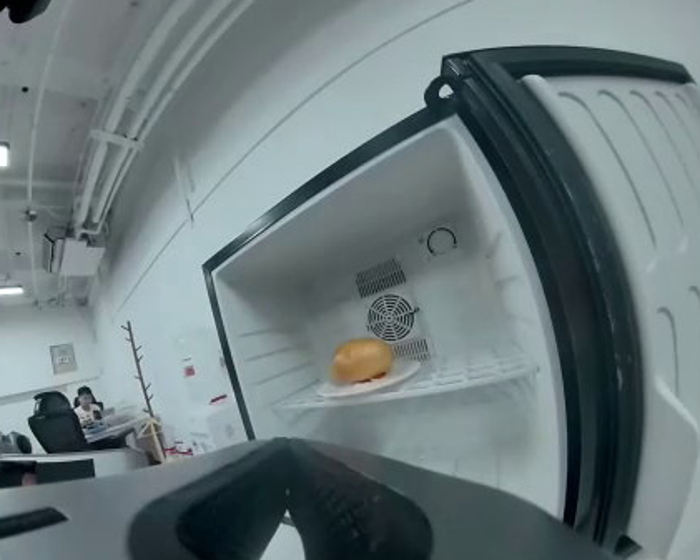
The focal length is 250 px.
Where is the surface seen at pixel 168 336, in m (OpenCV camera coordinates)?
(-1.438, 0.426, 1.631)

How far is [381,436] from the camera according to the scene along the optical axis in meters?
0.44

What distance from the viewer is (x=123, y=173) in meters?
1.47

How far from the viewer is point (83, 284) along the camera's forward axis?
102.93 inches

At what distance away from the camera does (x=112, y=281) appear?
2.27m

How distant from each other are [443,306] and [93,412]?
3300 mm

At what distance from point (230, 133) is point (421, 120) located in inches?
60.80

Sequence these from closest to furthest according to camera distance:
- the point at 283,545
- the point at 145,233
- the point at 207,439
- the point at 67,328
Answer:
the point at 283,545
the point at 207,439
the point at 145,233
the point at 67,328

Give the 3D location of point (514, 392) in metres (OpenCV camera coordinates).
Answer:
(0.269, 0.167, 0.354)

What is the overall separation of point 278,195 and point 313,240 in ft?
3.03

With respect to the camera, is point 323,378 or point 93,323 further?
point 93,323

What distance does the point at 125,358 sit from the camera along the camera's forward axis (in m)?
2.09

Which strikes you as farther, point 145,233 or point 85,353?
point 85,353

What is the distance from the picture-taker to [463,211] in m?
0.39

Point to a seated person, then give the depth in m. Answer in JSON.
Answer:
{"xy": [83, 404], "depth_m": 1.601}

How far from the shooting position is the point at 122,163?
138.3cm

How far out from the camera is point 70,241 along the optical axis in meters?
1.70

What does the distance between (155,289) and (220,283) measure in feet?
6.51
